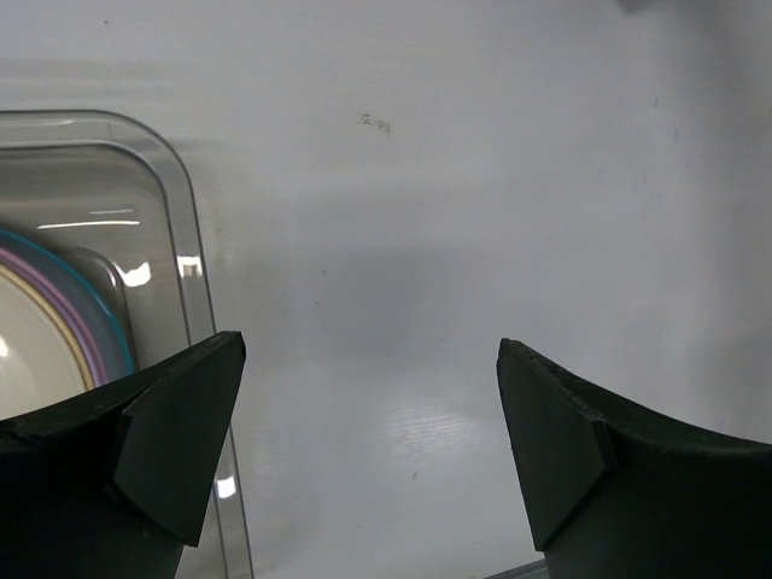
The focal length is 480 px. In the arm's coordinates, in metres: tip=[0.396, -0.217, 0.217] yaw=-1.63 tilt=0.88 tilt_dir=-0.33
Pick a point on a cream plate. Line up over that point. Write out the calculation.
Cream plate: at (41, 373)
Where the gripper would land: (291, 304)
Offset right in the picture ≈ -0.136 m
Offset up in the picture ≈ -0.030 m
Picture right, in the arm's axes = (cos(yaw), sin(yaw)) = (cos(-1.63), sin(-1.63)) = (-0.059, -0.998)
Picture up, in the arm's axes = (-sin(yaw), cos(yaw)) = (0.998, -0.059)
Move = offset right · picture right + offset up · picture up = -0.136 · (-0.059, -0.998) + (-0.030) · (0.998, -0.059) = (-0.022, 0.137) m
Target = tip + move = (0.396, -0.217) + (-0.022, 0.137) = (0.374, -0.080) m
Distance to move = √((-0.022)² + 0.137²) = 0.139 m
Lined up already (within 0.02 m)? 0.139 ≥ 0.02, so no
